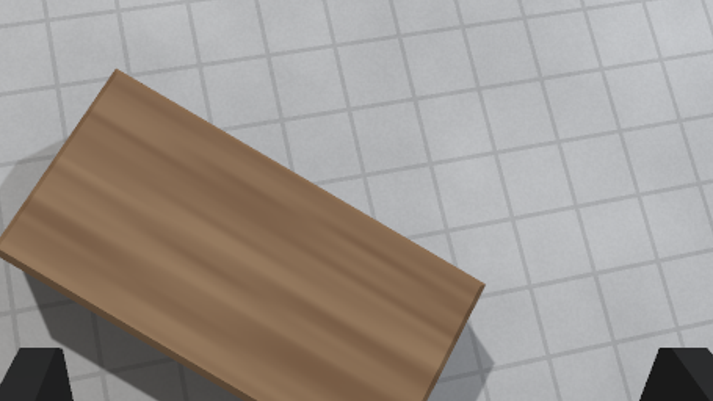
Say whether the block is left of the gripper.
yes
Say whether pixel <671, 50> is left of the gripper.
no
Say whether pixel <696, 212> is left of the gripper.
no
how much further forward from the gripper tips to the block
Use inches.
2.2in
